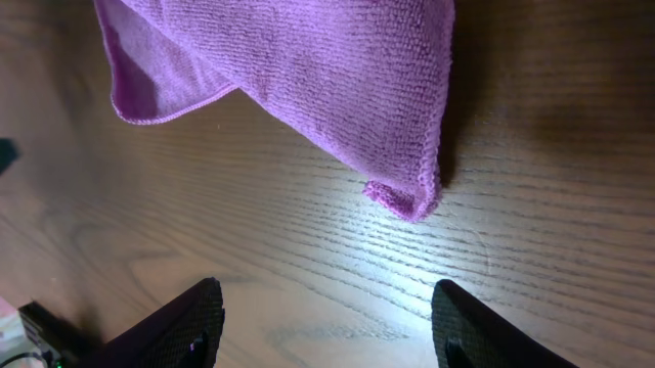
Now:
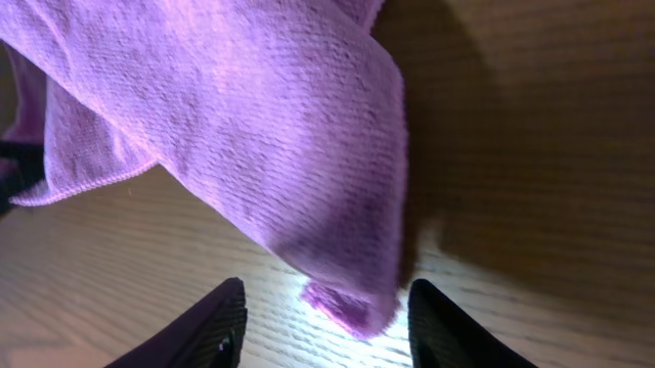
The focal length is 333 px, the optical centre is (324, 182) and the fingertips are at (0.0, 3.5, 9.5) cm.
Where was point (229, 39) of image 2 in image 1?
out of view
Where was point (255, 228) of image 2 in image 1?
[324, 140]
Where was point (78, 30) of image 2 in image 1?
out of view
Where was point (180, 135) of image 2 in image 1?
[260, 66]
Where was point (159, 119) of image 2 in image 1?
[241, 52]
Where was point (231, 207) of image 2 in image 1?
[305, 124]
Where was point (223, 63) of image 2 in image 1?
[298, 3]
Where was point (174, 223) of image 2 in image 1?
[259, 149]
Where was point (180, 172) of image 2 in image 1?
[261, 97]
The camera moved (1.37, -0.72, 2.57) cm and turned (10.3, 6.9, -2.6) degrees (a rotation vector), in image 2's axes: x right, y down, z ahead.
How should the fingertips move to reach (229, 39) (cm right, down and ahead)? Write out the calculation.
Same point in image 1: out of view, so can't triangulate
Depth ≈ 11.3 cm
Right of the camera = (x − centre x) × depth ÷ focal length = (229 − 324) × 11.3 ÷ 333 = -3.2 cm
Down from the camera = (y − centre y) × depth ÷ focal length = (39 − 182) × 11.3 ÷ 333 = -4.9 cm
From the fingertips = (right, down, depth) − fingertips = (-3.2, -4.9, 11.3) − (0.0, 3.5, 9.5) = (-3.2, -8.4, 1.8) cm
Is that point where the fingertips would close? no
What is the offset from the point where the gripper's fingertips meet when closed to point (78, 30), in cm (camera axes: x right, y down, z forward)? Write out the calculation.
Same point in image 1: out of view, so can't triangulate
Depth ≈ 13.7 cm
Right of the camera ≈ -10.3 cm
Down from the camera ≈ -6.4 cm
From the fingertips = (right, down, depth) − fingertips = (-10.3, -6.4, 13.7) − (0.0, 3.5, 9.5) = (-10.3, -9.9, 4.2) cm
Is that point where the fingertips would close? no
